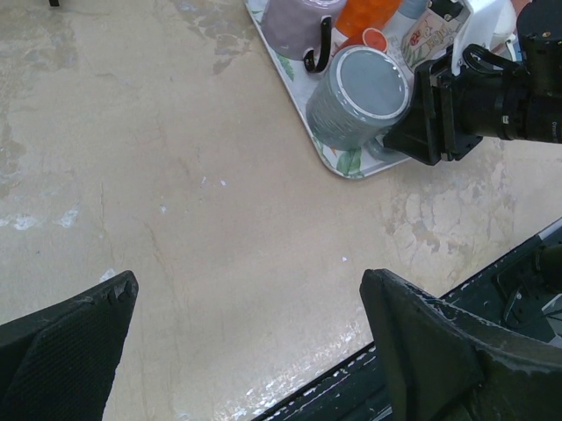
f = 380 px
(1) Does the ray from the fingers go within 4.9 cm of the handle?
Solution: Nope
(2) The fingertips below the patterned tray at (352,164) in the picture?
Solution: Yep.
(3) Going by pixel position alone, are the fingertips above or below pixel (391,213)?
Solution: In the 2D image, the fingertips are below pixel (391,213).
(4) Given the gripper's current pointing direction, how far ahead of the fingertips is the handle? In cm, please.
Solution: About 36.8 cm, forward only.
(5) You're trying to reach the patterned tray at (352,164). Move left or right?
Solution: Right, judging by the image.
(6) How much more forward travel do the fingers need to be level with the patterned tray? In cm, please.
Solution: 28.8 cm along the approach axis.
